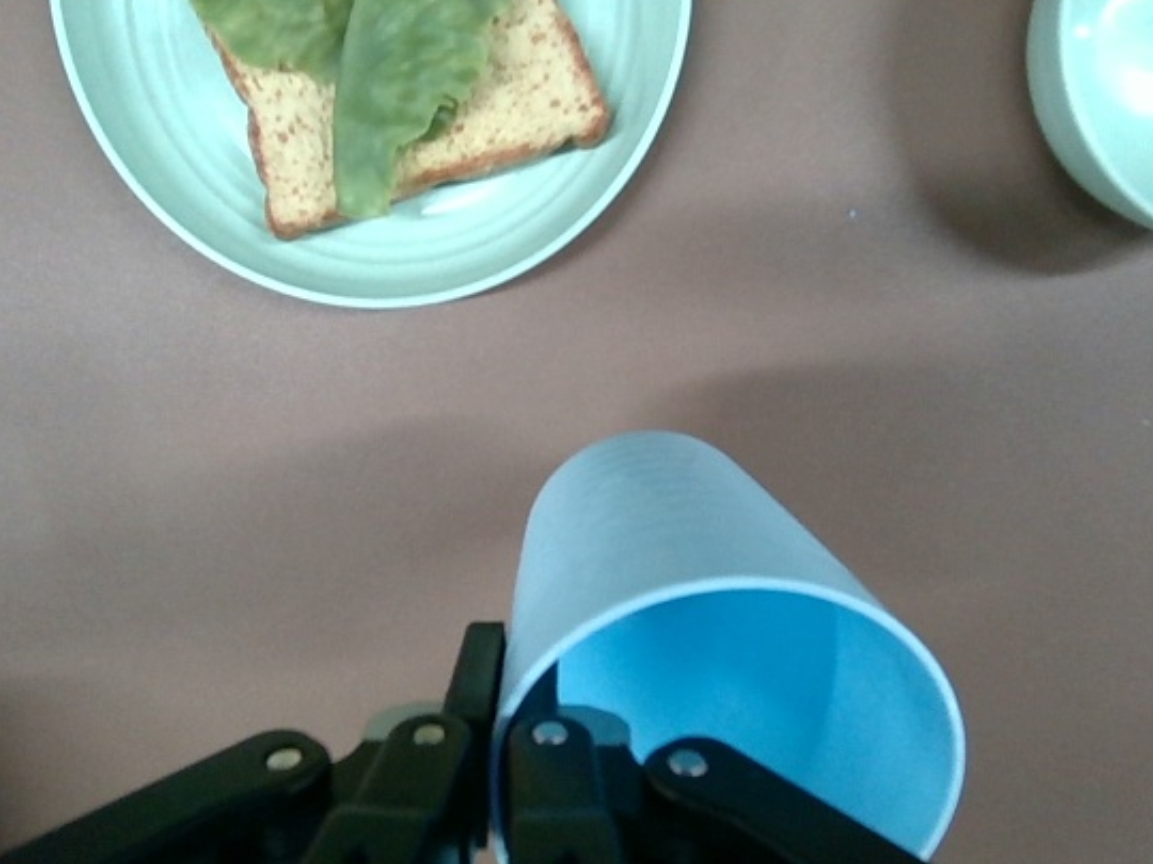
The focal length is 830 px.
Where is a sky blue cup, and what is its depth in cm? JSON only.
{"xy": [690, 613], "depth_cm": 21.3}
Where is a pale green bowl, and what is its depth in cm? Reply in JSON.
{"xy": [1132, 58], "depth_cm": 27.4}
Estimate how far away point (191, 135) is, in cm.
27.9
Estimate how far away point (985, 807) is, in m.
0.33
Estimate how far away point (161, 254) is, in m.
0.29
